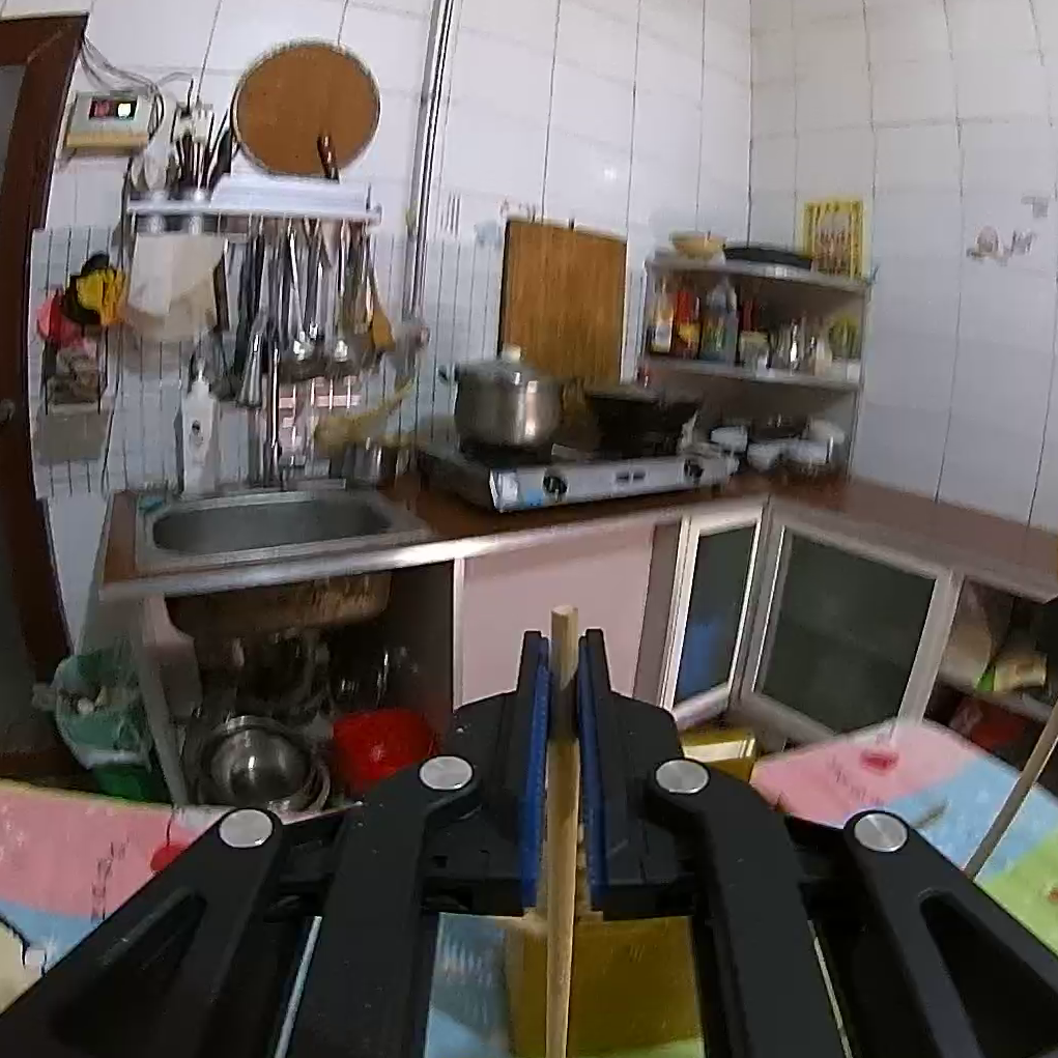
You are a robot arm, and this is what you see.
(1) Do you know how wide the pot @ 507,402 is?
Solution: Maybe 0.23m.
